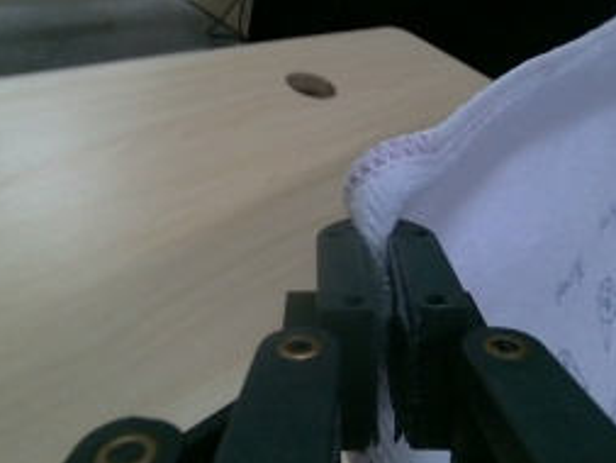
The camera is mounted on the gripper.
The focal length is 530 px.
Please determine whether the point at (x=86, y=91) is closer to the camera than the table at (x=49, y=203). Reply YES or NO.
NO
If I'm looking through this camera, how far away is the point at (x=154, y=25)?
2.045 m
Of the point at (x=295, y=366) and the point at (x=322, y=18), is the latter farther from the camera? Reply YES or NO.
YES
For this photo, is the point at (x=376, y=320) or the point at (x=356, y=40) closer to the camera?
the point at (x=376, y=320)
